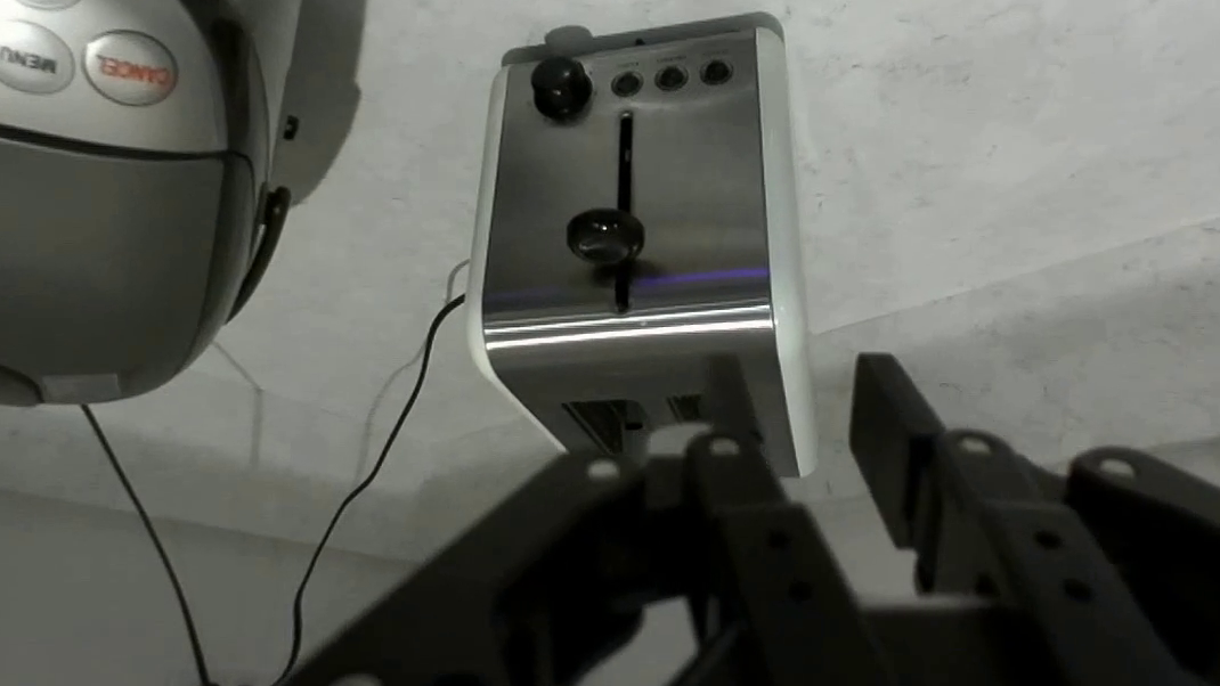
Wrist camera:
Question: what is distance of the black knob seen at [560, 76] to the camera
Use metres.
Answer: 0.400 m

Question: the black knob seen at [560, 76] how wide
Use metres.
Answer: 0.029 m

